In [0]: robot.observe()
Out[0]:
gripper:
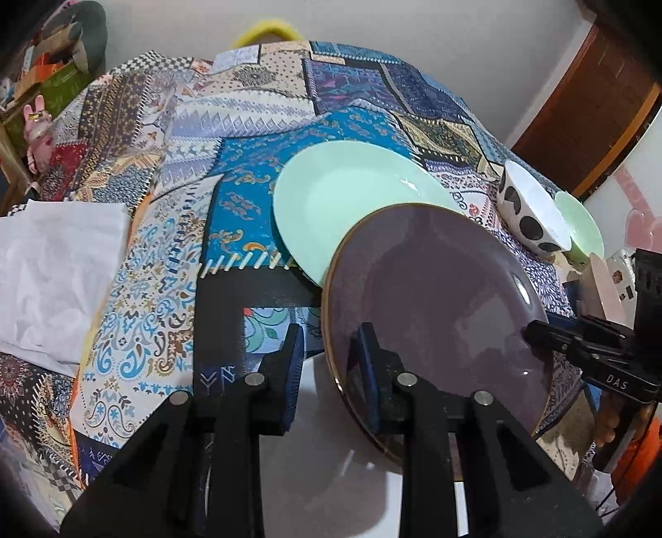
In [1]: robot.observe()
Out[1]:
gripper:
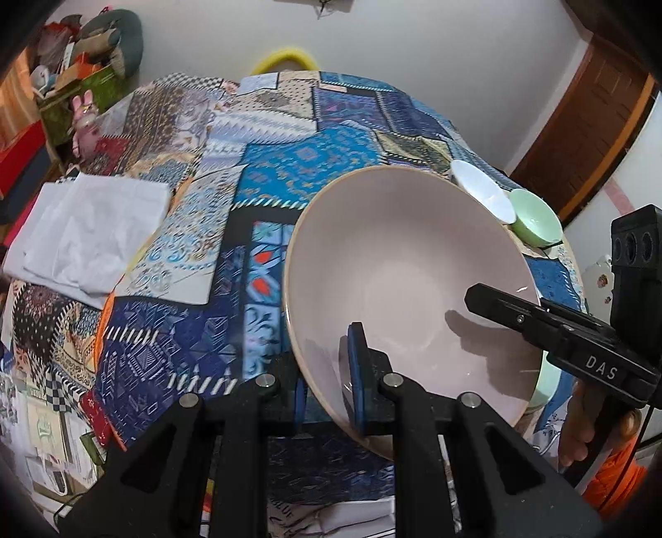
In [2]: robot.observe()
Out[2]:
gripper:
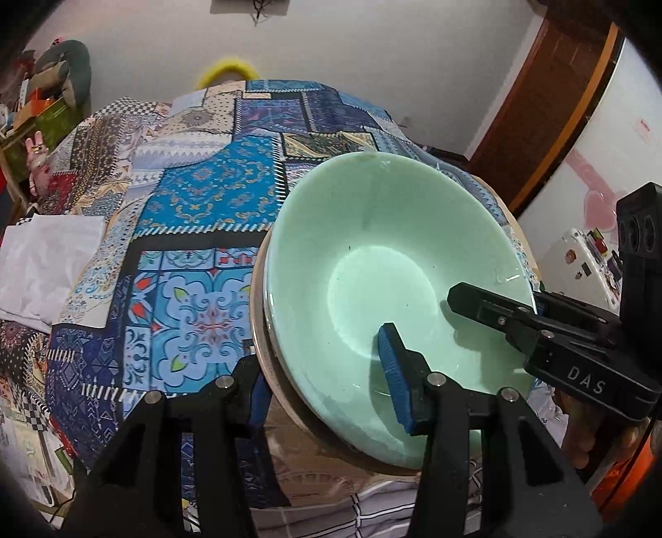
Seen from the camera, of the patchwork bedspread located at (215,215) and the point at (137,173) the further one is the point at (137,173).
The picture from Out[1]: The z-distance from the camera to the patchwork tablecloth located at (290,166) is 34 centimetres.
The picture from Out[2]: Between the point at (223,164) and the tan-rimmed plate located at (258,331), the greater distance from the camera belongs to the point at (223,164).
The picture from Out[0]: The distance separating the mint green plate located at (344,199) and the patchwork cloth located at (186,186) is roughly 17 centimetres.
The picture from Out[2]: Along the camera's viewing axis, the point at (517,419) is 5 centimetres out.
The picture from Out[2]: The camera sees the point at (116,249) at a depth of 27 centimetres.
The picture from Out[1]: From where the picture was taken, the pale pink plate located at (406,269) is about 16 centimetres away.
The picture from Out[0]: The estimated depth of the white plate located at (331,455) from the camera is 11 centimetres.
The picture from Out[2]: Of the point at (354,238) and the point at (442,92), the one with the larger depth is the point at (442,92).
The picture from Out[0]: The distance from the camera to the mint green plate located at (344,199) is 21 centimetres.
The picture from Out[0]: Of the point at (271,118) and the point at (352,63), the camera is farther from the point at (352,63).
